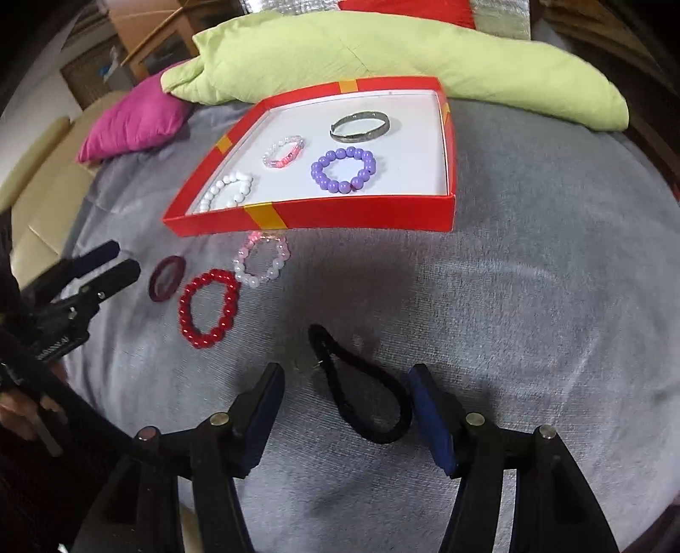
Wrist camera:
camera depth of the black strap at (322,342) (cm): 14.2
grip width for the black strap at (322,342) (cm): 2.7
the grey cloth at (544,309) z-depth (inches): 4.6
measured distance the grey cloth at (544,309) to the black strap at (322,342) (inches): 5.1
